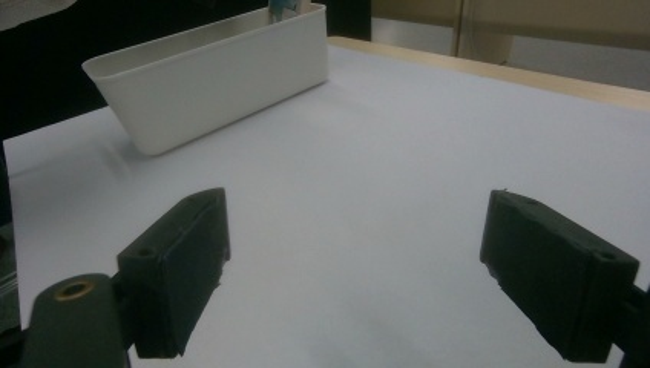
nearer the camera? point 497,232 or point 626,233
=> The nearer one is point 497,232.
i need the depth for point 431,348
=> I'd estimate 17.4 centimeters.
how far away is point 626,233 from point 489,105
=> About 19.2 centimeters, straight-line.
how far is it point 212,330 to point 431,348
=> ~12.6 centimeters
